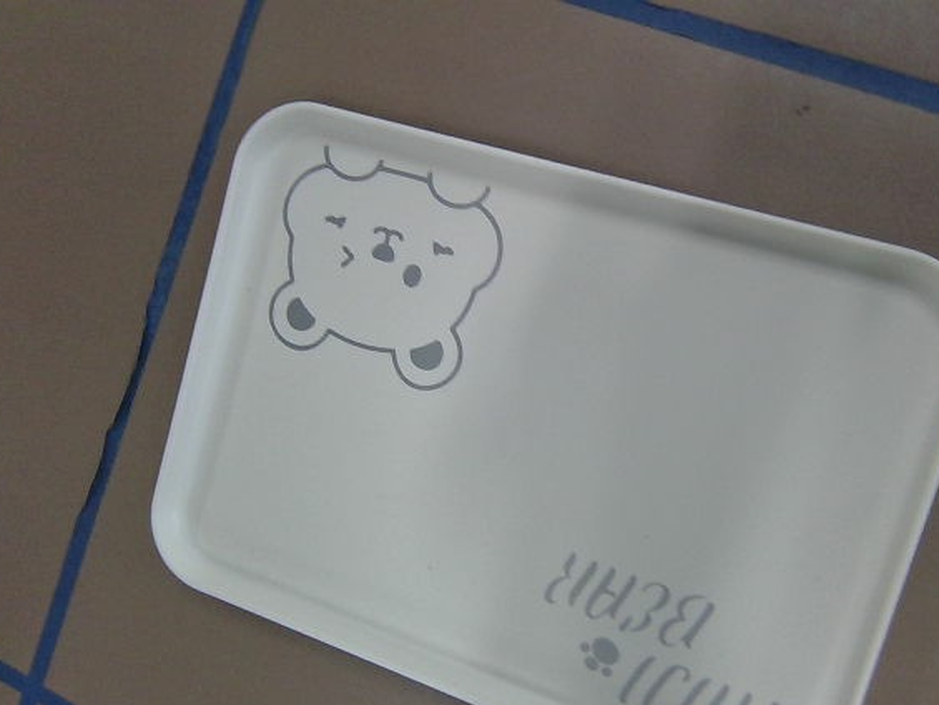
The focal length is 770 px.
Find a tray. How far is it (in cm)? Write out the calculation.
Position in the image: (575, 444)
Endpoints: (185, 370), (913, 549)
Apparent span = √((913 − 185)² + (549 − 370)²) = 750 px
True span ≈ 31.2 cm
Depth = focal length × true span ÷ apparent span = 770 × 31.2 ÷ 750 = 32.0 cm
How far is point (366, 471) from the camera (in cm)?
34.1
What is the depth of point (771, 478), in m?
0.302
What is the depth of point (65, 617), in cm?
38.3
